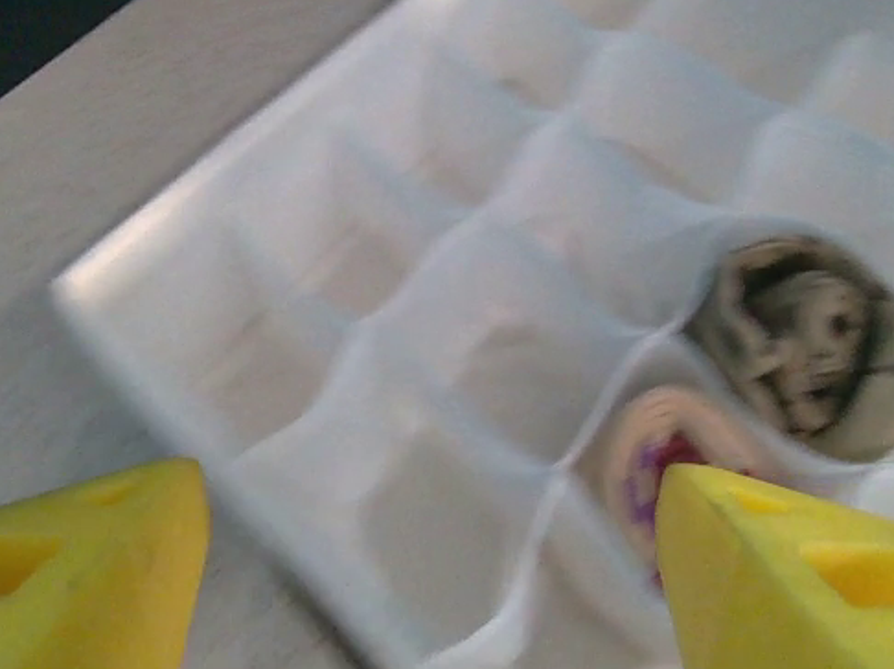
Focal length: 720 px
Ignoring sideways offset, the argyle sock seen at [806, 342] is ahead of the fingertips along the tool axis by 13 centimetres.
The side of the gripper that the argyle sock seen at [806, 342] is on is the right.
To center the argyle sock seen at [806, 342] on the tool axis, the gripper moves 12 centimetres to the right and 6 centimetres down.
